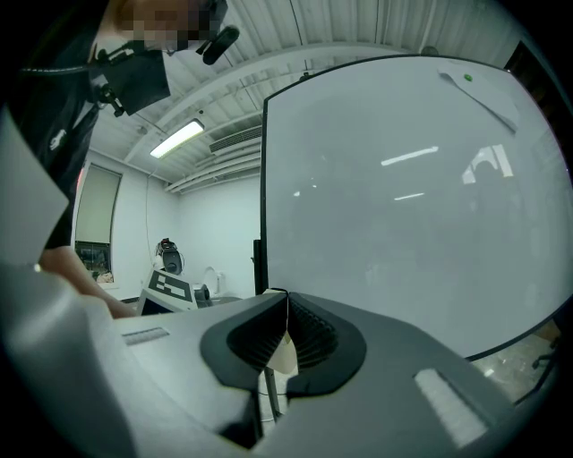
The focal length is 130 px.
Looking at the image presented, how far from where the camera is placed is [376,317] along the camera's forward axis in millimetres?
62

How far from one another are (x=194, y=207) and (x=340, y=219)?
3.40m

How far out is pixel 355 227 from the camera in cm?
25.3

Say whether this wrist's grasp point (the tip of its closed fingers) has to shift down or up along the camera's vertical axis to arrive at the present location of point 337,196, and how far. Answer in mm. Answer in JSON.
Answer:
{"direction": "up", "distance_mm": 118}

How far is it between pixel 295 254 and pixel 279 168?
23.1cm

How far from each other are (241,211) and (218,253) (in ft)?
3.17

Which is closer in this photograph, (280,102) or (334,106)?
(334,106)

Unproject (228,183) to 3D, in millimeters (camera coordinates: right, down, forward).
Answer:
(-1226, -868, 2541)

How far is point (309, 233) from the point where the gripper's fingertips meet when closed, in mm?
204

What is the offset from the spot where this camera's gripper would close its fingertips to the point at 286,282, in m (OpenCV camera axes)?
(-0.001, 0.082, 0.209)

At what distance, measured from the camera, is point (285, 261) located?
1.056ft

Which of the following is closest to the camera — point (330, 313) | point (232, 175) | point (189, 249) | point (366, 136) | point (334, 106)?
point (330, 313)

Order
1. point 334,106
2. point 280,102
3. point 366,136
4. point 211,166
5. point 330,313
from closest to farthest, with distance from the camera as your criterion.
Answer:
point 330,313 → point 366,136 → point 334,106 → point 280,102 → point 211,166

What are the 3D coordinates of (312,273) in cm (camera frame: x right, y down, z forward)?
(5.0, 10.3, 28.8)

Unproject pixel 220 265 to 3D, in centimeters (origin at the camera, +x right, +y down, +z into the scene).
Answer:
(-135.9, 76.4, 246.1)

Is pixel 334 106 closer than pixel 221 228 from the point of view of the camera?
Yes

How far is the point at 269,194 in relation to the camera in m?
0.36

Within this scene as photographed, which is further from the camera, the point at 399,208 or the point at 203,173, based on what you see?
the point at 203,173

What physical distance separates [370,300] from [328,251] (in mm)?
130

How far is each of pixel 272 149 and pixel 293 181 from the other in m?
0.14

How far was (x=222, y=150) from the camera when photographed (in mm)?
1776

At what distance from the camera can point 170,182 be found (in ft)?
8.29

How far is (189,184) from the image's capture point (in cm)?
238.1

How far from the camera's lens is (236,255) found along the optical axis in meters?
2.38

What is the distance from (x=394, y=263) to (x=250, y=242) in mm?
2301

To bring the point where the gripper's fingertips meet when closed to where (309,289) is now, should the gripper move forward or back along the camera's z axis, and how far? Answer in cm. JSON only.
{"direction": "forward", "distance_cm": 18.0}

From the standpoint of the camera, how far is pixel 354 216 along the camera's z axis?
257 mm
